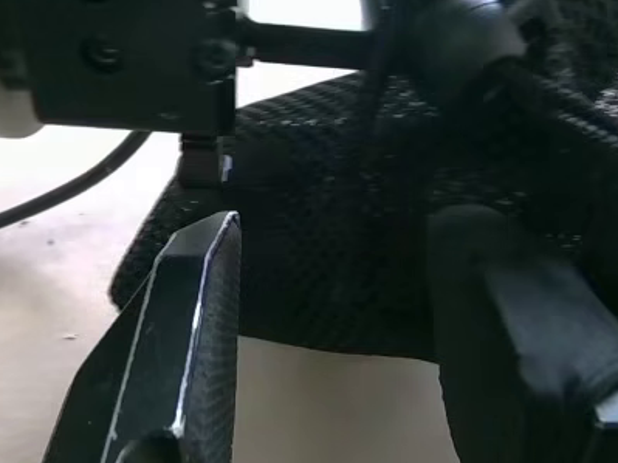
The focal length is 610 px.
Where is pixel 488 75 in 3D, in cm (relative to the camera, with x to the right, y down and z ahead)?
(2.3, -2.0, 8.0)

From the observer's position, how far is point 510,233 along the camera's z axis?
0.254 ft

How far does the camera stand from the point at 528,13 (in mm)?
79

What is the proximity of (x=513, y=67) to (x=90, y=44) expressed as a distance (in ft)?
0.182

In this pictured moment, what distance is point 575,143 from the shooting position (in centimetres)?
8.2

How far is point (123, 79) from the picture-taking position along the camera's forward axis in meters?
0.083

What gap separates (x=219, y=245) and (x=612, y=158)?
0.052 metres

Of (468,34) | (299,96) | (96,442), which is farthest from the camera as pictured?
(299,96)

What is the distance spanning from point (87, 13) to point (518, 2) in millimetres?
56

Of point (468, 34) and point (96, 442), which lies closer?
point (96, 442)

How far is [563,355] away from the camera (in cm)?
6.3

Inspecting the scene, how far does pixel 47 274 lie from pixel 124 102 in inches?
5.15

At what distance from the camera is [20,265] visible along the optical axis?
0.203 metres

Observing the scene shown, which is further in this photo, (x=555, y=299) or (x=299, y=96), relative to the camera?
(x=299, y=96)

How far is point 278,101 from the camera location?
0.146m

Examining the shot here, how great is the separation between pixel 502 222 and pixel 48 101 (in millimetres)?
64

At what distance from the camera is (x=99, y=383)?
0.062 meters

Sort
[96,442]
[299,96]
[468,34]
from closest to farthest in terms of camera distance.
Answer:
1. [96,442]
2. [468,34]
3. [299,96]

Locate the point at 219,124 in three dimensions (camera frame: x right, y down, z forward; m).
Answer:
(-0.013, -0.016, 0.089)

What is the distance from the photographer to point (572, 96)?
0.080 m

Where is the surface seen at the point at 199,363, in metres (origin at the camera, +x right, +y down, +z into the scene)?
(-0.011, 0.014, 0.065)
